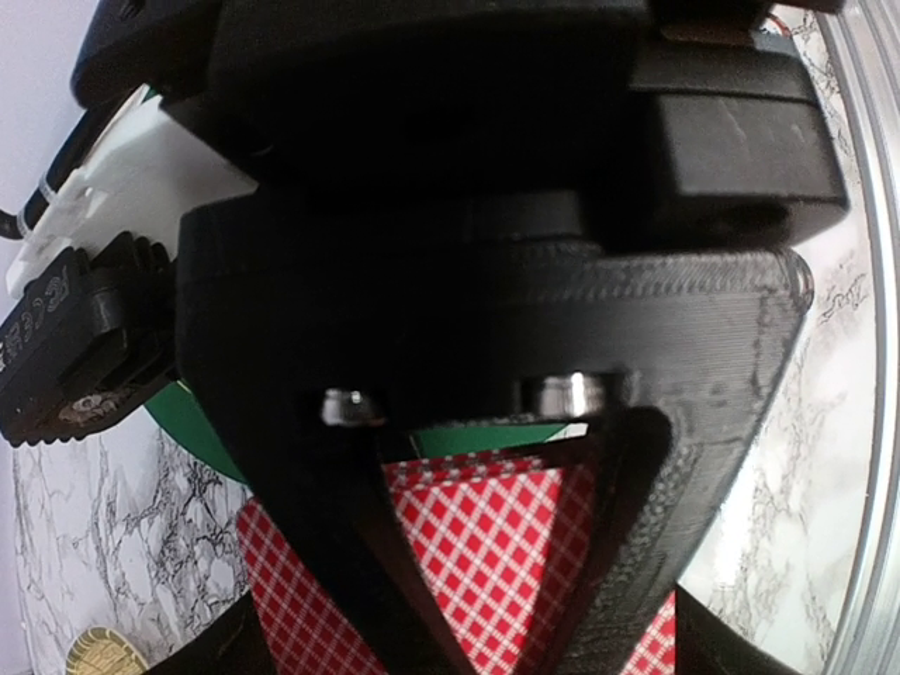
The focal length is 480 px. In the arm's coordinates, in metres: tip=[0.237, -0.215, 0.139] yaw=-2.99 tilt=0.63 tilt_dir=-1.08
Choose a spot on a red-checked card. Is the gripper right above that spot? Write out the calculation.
Red-checked card: at (478, 556)
Going straight down, the gripper lands at: (528, 497)
Error right in the picture ≈ 0.011 m, ignoring height (the point only appears left of the landing spot because of the viewpoint)
Error up in the picture ≈ 0.020 m, ignoring height (the point only appears below the landing spot because of the viewpoint)
Picture right, in the arm's axes = (cos(yaw), sin(yaw)) = (cos(-2.99), sin(-2.99)) = (-0.989, -0.151)
Picture up, in the arm's axes = (-sin(yaw), cos(yaw)) = (0.151, -0.989)
Move = error right × picture right + error up × picture up = 0.011 × (-0.989, -0.151) + 0.020 × (0.151, -0.989) = (-0.008, -0.021) m
New position = tip + move = (0.237, -0.215) + (-0.008, -0.021) = (0.229, -0.236) m
Length of the move = √((-0.008)² + (-0.021)²) = 0.022 m
Lined up (within 0.02 m)? 0.022 ≥ 0.02, so no
